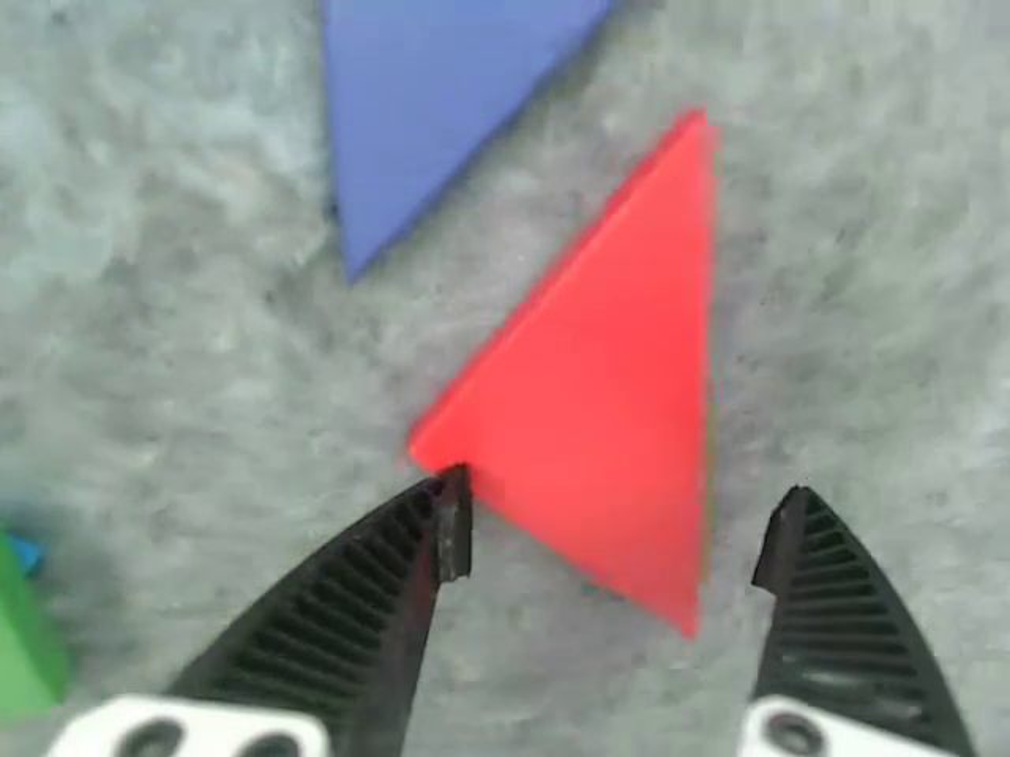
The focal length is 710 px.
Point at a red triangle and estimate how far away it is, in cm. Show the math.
Position in the image: (573, 418)
Edge pixels: (470, 367), (706, 374)
Span in the image = √((706 - 470)² + (374 - 367)²) = 236 px
Physical span ≈ 3.8 cm
Depth = focal length · physical span / span in the image = 710 · 3.8 / 236 = 11.4 cm
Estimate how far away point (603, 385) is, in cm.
11.4
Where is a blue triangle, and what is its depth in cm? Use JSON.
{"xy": [426, 78], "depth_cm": 8.8}
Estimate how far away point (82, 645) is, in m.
0.13
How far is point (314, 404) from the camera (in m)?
0.12
